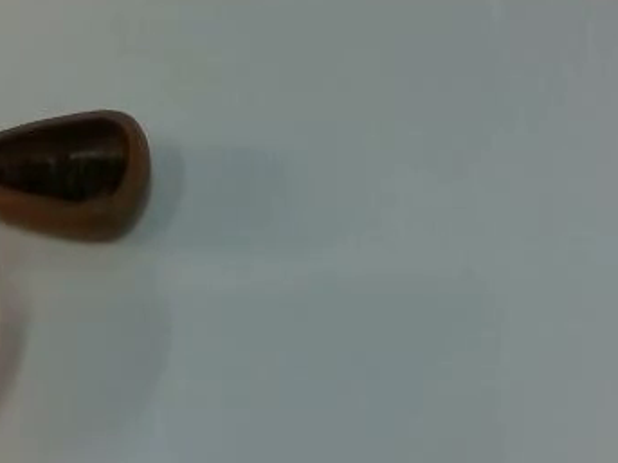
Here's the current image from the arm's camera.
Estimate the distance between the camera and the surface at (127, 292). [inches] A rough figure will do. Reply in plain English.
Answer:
The estimated depth of the surface at (127, 292) from the camera is 20 inches.
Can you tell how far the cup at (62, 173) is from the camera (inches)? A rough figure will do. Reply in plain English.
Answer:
Seen from the camera, the cup at (62, 173) lies at a depth of 21 inches.
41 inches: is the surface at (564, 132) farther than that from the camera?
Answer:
no
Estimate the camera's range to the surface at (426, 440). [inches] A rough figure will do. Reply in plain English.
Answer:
The surface at (426, 440) appears at a camera distance of 18 inches.
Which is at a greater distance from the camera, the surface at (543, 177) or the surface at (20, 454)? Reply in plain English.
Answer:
In terms of distance to the camera, between the surface at (543, 177) and the surface at (20, 454) the larger belongs to the surface at (543, 177).
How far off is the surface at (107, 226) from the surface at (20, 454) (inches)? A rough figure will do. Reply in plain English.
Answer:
As the crow flies, the surface at (20, 454) to the surface at (107, 226) is 5 inches.
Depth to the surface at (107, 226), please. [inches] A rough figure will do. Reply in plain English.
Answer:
The distance from the camera to the surface at (107, 226) comes out to 20 inches.
